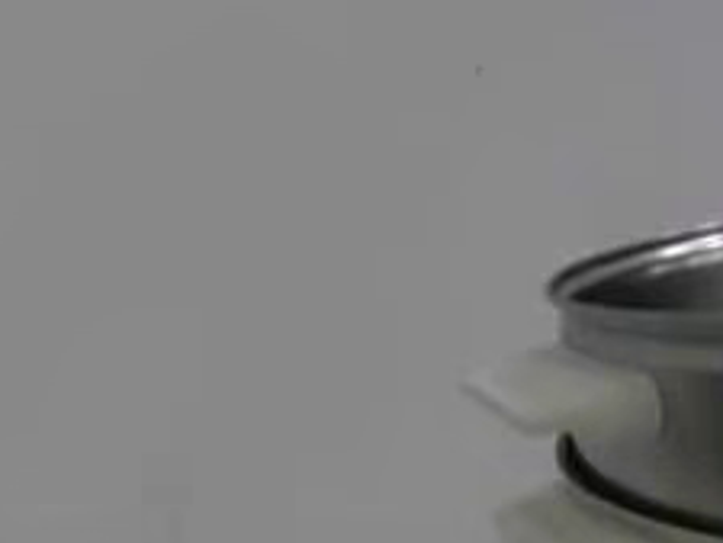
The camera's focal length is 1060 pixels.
Relative to the camera, the spot at (464,416) sits at a depth of 0.716 meters.
Taking depth into account, the spot at (229,36) and the spot at (464,342) are 0.246 meters apart.
Relative to the camera, the spot at (454,412) sits at a depth of 0.715 meters.
The depth at the spot at (300,85) is 0.684 meters.
Straight-line distance, the spot at (464,416) to the spot at (91,213): 0.278 meters.
From where the picture was taken, the spot at (464,342) is about 0.712 meters away.
In camera coordinates, the spot at (91,213) has a depth of 0.672 meters.
